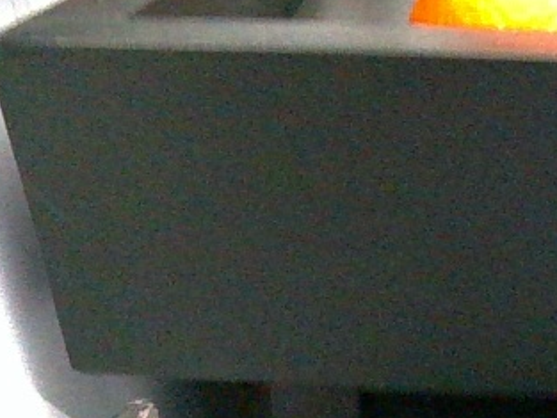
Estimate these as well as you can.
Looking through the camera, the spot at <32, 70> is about 6.2 in away.
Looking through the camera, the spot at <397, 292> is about 6.7 in away.
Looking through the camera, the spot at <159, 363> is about 7.4 in away.
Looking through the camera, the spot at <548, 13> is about 7.1 in away.
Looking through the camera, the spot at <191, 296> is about 7.0 in away.
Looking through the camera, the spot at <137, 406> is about 3.9 in away.
